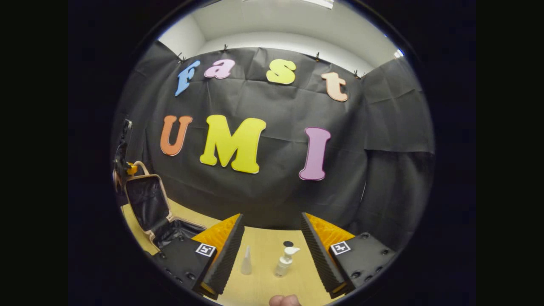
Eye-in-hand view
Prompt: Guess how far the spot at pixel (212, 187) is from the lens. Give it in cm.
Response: ~77.6 centimeters.

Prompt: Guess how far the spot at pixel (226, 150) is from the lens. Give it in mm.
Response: ~747 millimeters.

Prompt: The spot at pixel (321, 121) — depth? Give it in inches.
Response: ~29.0 inches.

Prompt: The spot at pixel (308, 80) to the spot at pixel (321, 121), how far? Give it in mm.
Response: ~345 millimeters.

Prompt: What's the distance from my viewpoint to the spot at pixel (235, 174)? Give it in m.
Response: ~0.759 meters.

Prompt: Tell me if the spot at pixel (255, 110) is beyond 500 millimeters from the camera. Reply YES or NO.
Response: YES.

